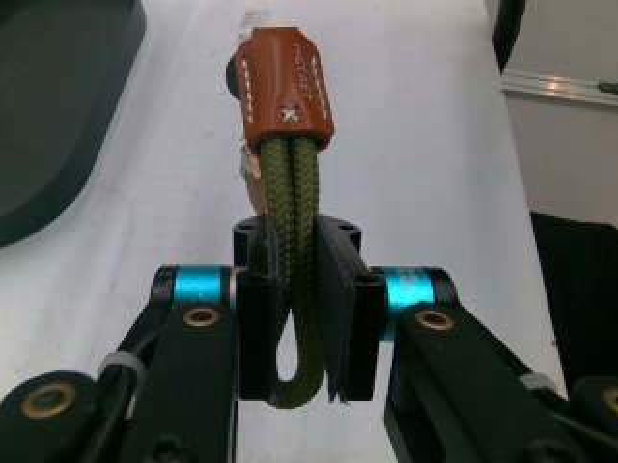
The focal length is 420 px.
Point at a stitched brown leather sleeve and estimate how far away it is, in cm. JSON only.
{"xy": [282, 91], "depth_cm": 9.3}
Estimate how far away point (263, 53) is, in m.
0.099
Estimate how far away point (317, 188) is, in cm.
9.3
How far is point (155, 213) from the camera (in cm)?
28.3
